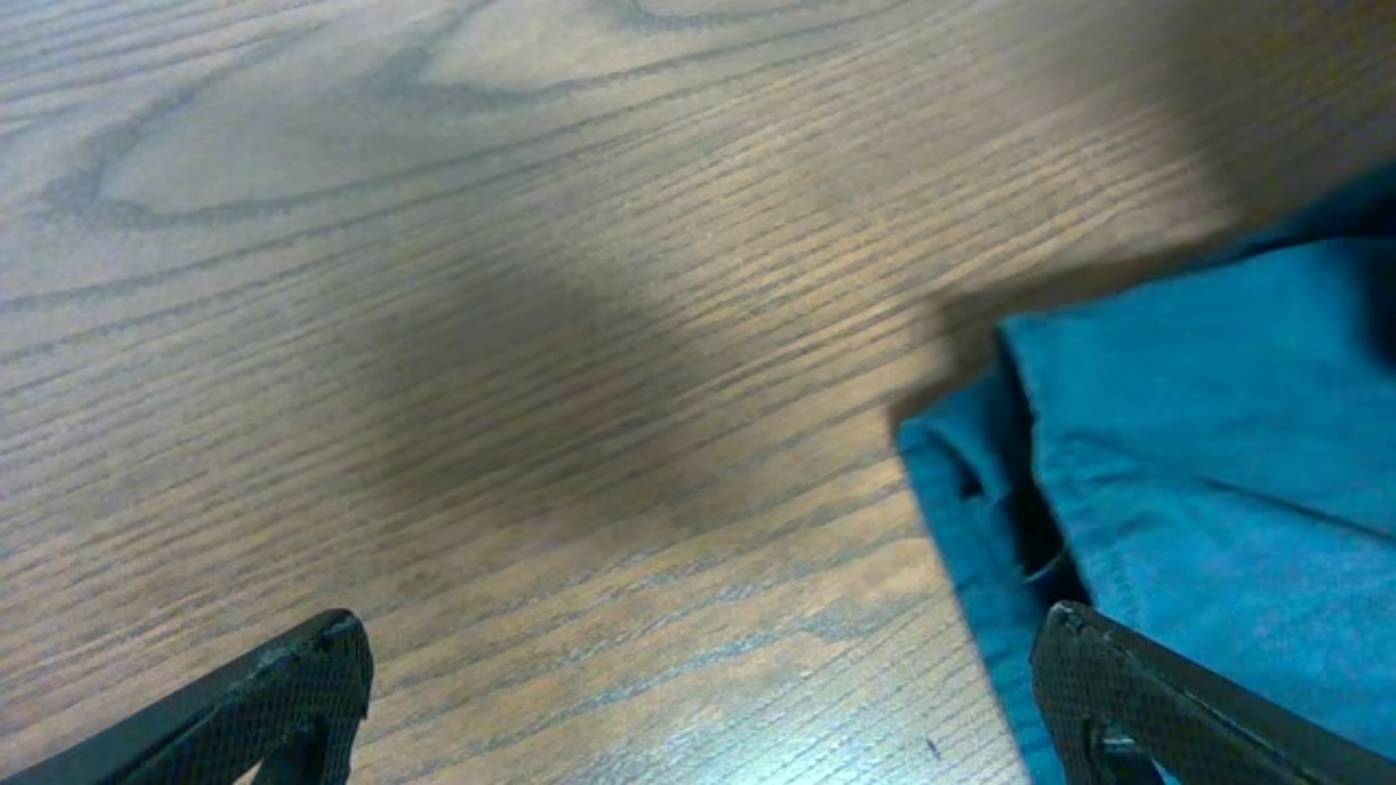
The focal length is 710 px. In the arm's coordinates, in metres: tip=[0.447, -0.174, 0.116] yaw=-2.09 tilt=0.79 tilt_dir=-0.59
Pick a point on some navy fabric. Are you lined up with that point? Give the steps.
Navy fabric: pixel (1157, 469)
Where the gripper would land if it went straight down: (668, 641)
Error right in the image ≈ 0.155 m
Error up in the image ≈ 0.053 m
Image right, in the arm's axes = (cos(yaw), sin(yaw)) = (cos(-2.09), sin(-2.09)) = (-0.496, -0.868)
Image up, in the arm's axes = (-sin(yaw), cos(yaw)) = (0.868, -0.496)
Move = error right * image right + error up * image up = 0.155 * (-0.496, -0.868) + 0.053 * (0.868, -0.496) = (-0.031, -0.161) m
Target = tip + move = (0.447, -0.174) + (-0.031, -0.161) = (0.416, -0.335) m
Length of the move = sqrt((-0.031)^2 + (-0.161)^2) = 0.164 m
Lined up (within 0.02 m)? 0.164 >= 0.02, so no
